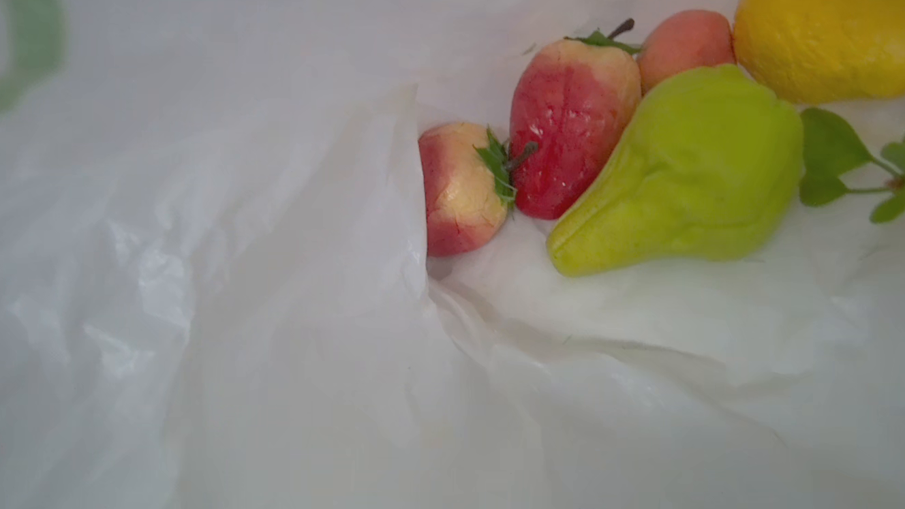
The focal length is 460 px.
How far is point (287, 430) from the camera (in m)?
0.221
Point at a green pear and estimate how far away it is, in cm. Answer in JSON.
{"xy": [692, 190], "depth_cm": 15.2}
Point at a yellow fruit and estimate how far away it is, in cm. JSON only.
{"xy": [842, 34], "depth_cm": 16.2}
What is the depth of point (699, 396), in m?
0.164
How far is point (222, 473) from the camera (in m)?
0.223
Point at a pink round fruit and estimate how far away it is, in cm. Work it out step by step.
Location: (465, 204)
Edges: (459, 123), (470, 250)
Size in the image = sqrt((470 - 459)^2 + (250 - 123)^2) = 127 px
Physical size: about 5.8 cm
Distance = focal length * physical size / size in the image = 460 * 5.8 / 127 = 21.0 cm
